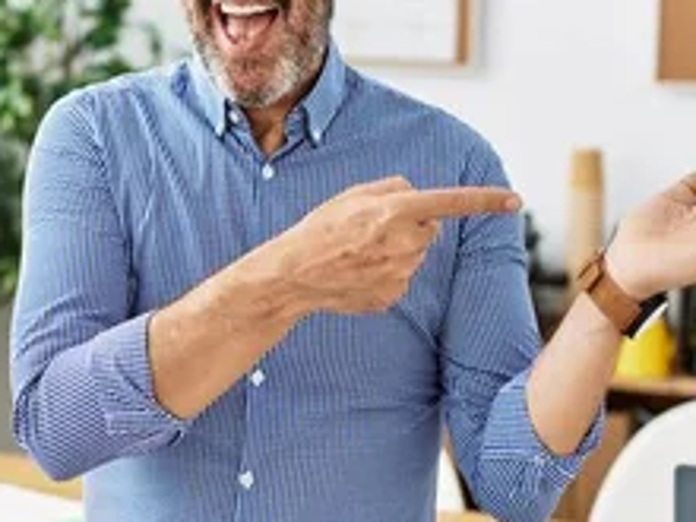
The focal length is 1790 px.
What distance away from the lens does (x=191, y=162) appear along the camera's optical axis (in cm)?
167

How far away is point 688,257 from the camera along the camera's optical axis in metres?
1.55

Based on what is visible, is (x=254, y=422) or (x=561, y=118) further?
(x=561, y=118)

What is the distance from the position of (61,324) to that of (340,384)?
26cm

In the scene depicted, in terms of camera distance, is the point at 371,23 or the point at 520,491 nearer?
the point at 520,491

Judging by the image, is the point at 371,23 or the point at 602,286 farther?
the point at 371,23

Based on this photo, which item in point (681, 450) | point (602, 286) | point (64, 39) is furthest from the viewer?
point (64, 39)

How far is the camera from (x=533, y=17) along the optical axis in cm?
396

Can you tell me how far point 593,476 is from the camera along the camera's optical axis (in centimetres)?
363

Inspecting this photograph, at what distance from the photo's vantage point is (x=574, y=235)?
148 inches

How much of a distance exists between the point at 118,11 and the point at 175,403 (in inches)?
92.5

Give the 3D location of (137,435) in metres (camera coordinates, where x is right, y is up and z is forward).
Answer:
(-0.17, -0.14, 1.47)

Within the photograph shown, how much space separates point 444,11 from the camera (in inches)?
157

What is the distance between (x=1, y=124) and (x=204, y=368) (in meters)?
2.29

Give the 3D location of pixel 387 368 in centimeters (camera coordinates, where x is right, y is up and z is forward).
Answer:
(4, -10, 164)

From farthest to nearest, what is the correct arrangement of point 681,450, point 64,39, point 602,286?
point 64,39
point 681,450
point 602,286

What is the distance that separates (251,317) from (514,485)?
1.09ft

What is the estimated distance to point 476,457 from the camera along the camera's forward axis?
1.64 meters

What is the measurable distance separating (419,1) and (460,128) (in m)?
2.31

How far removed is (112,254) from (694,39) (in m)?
2.43

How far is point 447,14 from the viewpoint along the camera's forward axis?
3992 millimetres

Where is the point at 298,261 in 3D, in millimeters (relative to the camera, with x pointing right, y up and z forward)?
(-39, 0, 1403)

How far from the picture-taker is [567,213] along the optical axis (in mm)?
3933
